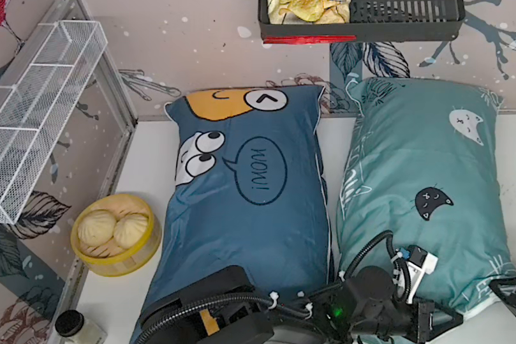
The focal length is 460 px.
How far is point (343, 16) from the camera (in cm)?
91.0
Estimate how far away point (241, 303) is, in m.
0.528
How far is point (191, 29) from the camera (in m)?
1.086
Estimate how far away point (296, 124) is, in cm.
104.9
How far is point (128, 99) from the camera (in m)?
1.233
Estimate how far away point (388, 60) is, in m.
1.166
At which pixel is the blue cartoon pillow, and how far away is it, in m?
(245, 190), 0.901 m
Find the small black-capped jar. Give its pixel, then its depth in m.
(81, 334), 0.788 m
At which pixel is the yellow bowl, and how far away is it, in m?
(117, 234), 0.945 m
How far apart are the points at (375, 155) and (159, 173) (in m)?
0.529
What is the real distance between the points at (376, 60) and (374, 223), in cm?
46.3
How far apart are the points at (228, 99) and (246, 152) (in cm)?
17.5
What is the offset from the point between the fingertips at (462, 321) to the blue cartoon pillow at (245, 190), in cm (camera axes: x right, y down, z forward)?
-38.3, -20.6, 13.3
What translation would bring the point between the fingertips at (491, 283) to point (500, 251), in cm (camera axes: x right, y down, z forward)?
4.1, -4.0, 7.0
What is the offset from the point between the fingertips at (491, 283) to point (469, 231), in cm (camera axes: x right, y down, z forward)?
-1.7, -7.8, 6.2
